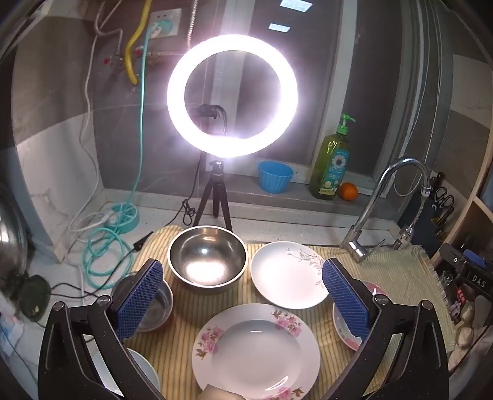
1. Someone directly behind the camera, looking where it looks, wants to face the faucet. Should they turn left or right?
right
2. After trading the spots of the blue cup and the faucet, which way would the blue cup have moved in the picture, right or left?
right
3. When handing tools across in bottom-to-top image order, which of the blue cup or the faucet passes over last?
the blue cup
